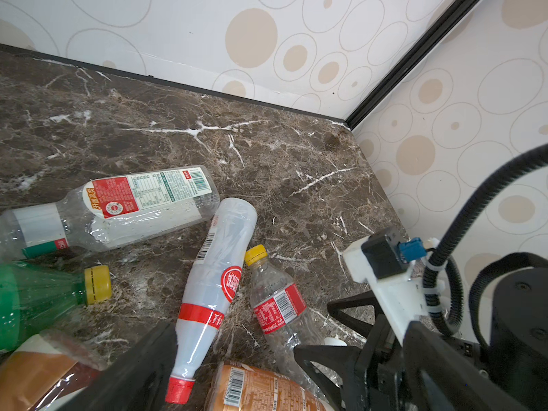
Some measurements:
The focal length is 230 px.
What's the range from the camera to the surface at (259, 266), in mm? 299 millimetres
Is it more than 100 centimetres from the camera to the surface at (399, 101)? No
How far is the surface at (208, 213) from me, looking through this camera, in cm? 30.0 centimetres
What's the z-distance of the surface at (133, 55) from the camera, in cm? 40.2 centimetres
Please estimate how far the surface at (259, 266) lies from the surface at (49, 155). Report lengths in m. 0.269 metres
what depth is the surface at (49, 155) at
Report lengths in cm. 27.8 centimetres
